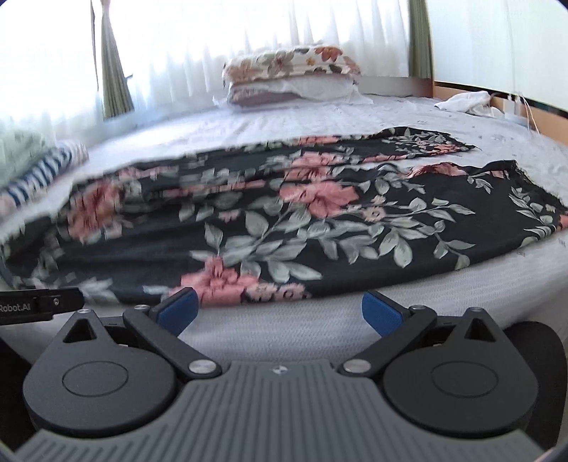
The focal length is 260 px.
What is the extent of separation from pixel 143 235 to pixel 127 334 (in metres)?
0.22

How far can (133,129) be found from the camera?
1.69 metres

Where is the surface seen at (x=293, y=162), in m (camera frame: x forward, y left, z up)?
(0.442, -0.021, 0.108)

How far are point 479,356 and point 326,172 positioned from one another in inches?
13.89

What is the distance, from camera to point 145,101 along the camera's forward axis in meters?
1.66

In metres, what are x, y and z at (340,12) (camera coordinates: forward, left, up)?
(1.356, -0.409, 1.482)

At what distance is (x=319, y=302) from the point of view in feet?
0.58

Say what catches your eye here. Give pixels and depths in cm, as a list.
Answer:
- curtains (185,53): 149.5 cm

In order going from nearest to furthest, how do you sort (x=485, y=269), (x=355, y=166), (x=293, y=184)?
(x=485, y=269)
(x=293, y=184)
(x=355, y=166)

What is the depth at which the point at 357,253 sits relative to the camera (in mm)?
217

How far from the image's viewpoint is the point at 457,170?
348 mm

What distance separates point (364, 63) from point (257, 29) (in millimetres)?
776

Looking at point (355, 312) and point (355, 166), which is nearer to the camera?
point (355, 312)

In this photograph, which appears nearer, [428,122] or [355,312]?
[355,312]

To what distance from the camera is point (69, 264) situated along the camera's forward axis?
0.24m

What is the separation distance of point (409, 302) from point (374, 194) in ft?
0.57

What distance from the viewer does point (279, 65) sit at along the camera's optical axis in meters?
1.18

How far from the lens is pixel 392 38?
4.664ft
